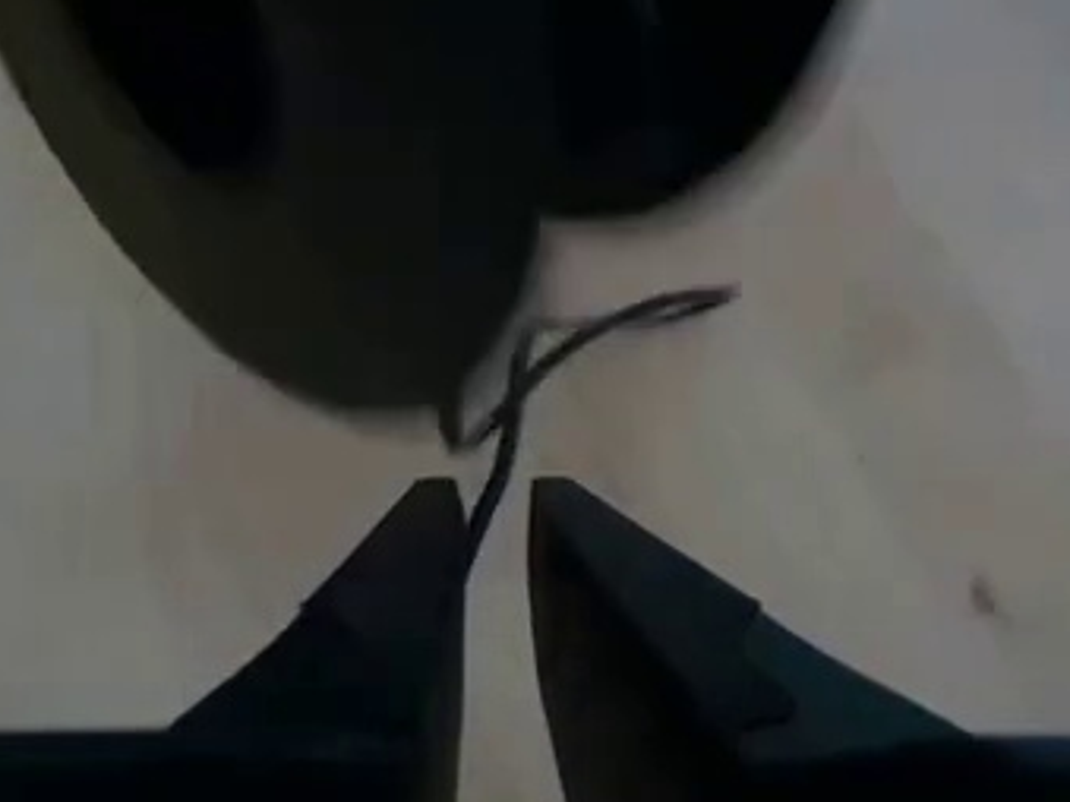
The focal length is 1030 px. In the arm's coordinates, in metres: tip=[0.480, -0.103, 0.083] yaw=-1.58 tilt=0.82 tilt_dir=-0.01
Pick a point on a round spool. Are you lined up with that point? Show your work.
Round spool: at (273, 165)
Where the gripper would land if lowered vertically: (494, 518)
Error right in the picture ≈ -0.019 m
Error up in the picture ≈ 0.011 m
Picture right, in the arm's axes = (cos(yaw), sin(yaw)) = (cos(-1.58), sin(-1.58)) = (-0.009, -1.000)
Picture up, in the arm's axes = (-sin(yaw), cos(yaw)) = (1.000, -0.009)
Move = error right * picture right + error up * picture up = -0.019 * (-0.009, -1.000) + 0.011 * (1.000, -0.009) = (0.011, 0.019) m
New position = tip + move = (0.480, -0.103) + (0.011, 0.019) = (0.491, -0.084) m
Distance to move = sqrt(0.011^2 + 0.019^2) = 0.022 m
Lined up (within 0.02 m)? 0.022 >= 0.02, so no
